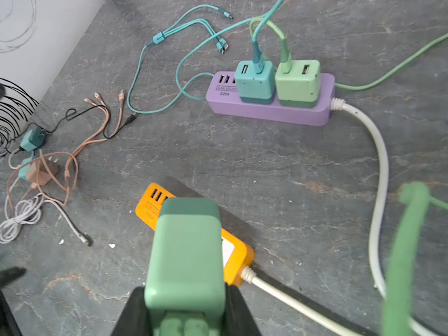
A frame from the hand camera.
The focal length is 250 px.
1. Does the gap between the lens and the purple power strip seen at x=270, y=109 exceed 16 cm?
Yes
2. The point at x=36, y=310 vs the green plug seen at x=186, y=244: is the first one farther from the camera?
Yes
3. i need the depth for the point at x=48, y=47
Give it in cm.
62.4
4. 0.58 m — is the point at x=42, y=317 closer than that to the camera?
Yes
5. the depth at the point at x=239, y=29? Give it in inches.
16.8
